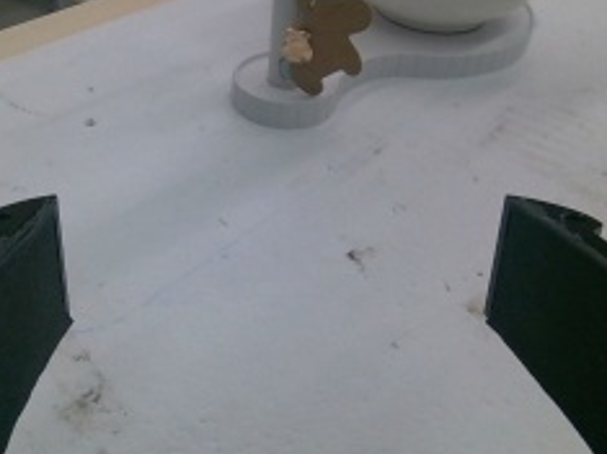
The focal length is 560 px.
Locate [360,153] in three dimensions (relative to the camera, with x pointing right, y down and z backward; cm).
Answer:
(2.8, -3.7, -29.1)

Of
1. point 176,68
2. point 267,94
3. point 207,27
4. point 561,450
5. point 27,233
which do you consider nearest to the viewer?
point 27,233

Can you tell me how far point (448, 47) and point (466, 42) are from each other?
0.01 metres

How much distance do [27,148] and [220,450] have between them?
18.0 centimetres

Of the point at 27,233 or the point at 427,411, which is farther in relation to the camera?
the point at 427,411

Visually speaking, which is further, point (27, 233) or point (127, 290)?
point (127, 290)

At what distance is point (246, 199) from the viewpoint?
257 millimetres

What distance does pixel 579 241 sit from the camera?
89 millimetres

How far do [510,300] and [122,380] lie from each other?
132 mm

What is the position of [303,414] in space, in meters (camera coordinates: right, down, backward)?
(-0.001, 0.062, -0.187)

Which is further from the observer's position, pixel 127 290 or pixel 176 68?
pixel 176 68

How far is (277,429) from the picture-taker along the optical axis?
181 mm

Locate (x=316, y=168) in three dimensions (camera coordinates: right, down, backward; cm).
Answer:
(0.5, -2.8, -27.9)

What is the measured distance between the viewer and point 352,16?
0.26 metres

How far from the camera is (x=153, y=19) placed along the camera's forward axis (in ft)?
1.23

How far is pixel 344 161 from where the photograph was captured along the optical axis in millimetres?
285

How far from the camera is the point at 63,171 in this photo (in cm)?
25.5

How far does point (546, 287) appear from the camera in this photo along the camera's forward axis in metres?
0.10

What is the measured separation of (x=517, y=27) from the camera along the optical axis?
390 mm

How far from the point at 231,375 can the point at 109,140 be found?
5.77 inches

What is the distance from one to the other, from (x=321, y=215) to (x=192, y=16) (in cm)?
20.9

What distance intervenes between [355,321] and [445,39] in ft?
0.73

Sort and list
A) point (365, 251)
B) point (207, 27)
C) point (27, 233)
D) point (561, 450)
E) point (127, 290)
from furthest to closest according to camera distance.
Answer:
1. point (207, 27)
2. point (365, 251)
3. point (127, 290)
4. point (561, 450)
5. point (27, 233)
